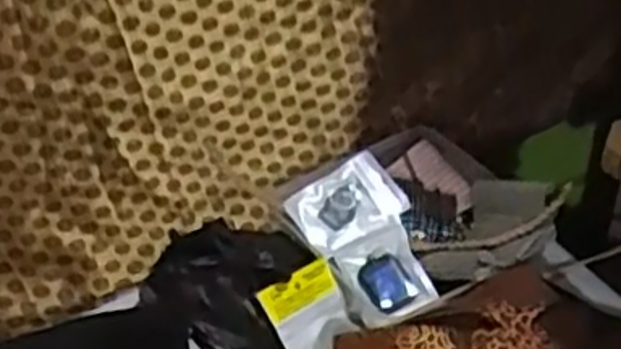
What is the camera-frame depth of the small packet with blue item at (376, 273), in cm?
85.2
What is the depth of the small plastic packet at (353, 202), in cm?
89.1
